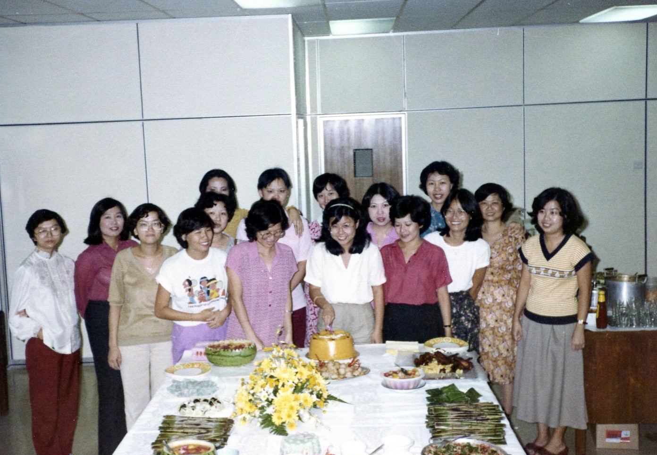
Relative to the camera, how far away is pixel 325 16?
563 cm

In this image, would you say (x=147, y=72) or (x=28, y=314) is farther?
(x=147, y=72)

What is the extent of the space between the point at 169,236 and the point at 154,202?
0.35 metres

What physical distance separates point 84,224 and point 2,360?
166 centimetres

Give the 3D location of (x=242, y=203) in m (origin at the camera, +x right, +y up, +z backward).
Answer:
(-0.84, 0.23, -5.86)

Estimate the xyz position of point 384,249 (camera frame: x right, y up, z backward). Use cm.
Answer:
(33, -13, -356)

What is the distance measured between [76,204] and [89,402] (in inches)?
78.3

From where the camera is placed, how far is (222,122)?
5.74 meters

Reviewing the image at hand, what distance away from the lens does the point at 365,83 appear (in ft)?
21.6

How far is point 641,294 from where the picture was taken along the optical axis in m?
3.74

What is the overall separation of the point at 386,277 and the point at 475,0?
293cm

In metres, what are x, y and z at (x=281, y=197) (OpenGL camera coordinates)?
(-0.33, 0.21, -4.19)

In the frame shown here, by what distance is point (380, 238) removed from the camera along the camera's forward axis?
151 inches

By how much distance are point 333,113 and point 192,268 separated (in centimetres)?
385

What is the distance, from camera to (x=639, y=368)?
11.8 feet

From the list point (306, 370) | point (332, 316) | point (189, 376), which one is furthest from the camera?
point (332, 316)

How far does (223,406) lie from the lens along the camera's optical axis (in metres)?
2.30

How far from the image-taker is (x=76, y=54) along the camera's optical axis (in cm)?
561

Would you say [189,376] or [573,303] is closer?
[189,376]

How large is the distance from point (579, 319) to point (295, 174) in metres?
3.11

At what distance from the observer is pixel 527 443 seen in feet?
12.2

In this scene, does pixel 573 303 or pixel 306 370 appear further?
pixel 573 303

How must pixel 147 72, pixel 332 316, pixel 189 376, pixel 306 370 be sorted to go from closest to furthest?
1. pixel 306 370
2. pixel 189 376
3. pixel 332 316
4. pixel 147 72
